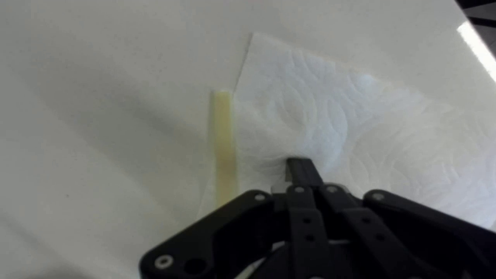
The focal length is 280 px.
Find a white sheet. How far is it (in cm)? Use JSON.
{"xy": [388, 140], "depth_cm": 16.3}
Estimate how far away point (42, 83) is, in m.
0.16
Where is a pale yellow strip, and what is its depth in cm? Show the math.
Position in the image: (224, 149)
Opposite edges: (214, 149), (235, 148)
Span in the image = √((235 - 214)² + (149 - 148)²) = 21 px
Actual span ≈ 1.2 cm
Depth = focal length × actual span / span in the image = 280 × 1.2 / 21 = 16.0 cm
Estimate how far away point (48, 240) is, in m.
0.19
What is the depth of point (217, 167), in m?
0.17
